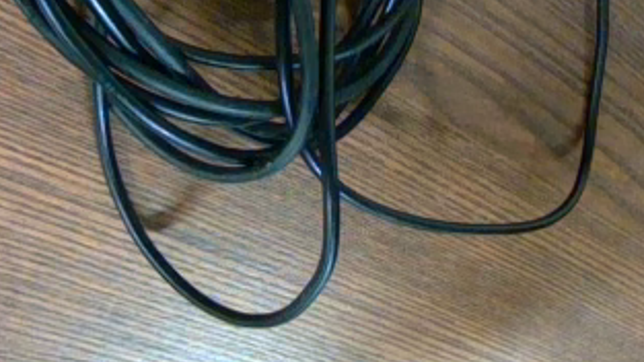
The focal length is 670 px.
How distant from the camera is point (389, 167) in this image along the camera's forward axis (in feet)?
0.634

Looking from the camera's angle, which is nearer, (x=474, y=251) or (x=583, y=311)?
(x=474, y=251)

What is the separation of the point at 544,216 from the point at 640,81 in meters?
0.057

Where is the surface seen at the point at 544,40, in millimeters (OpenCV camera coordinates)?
(67, -42, 197)

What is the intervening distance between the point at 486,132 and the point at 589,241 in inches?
2.55

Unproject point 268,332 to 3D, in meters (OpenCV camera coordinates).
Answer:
(-0.015, 0.045, 0.198)

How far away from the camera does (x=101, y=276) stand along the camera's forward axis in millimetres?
176

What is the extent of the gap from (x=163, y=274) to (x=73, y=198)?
0.028 meters

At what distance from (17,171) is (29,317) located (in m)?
0.038

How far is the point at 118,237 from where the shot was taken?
0.174 metres

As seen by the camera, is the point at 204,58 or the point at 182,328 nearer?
the point at 204,58

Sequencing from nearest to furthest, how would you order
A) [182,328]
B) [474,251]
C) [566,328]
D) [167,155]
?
1. [167,155]
2. [182,328]
3. [474,251]
4. [566,328]

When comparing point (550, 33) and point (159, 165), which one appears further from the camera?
point (550, 33)

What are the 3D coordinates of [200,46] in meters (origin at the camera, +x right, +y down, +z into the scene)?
(-0.029, -0.032, 0.166)

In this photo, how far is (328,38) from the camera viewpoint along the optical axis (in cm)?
14.6

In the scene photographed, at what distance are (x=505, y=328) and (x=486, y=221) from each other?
0.044m

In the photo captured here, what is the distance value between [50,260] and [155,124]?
1.95 inches

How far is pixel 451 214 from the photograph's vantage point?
0.206 meters

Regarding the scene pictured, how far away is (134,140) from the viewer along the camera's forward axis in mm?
168

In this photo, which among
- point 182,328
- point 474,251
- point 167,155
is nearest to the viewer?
point 167,155

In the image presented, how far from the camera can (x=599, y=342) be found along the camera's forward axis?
0.811ft

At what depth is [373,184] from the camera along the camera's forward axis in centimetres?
19.3

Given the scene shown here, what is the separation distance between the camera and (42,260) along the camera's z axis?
0.557 ft
